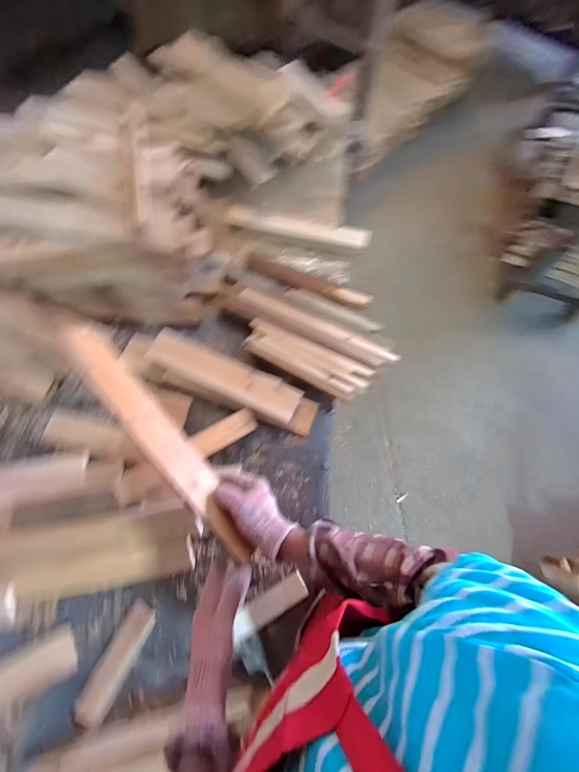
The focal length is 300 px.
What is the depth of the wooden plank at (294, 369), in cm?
72.5
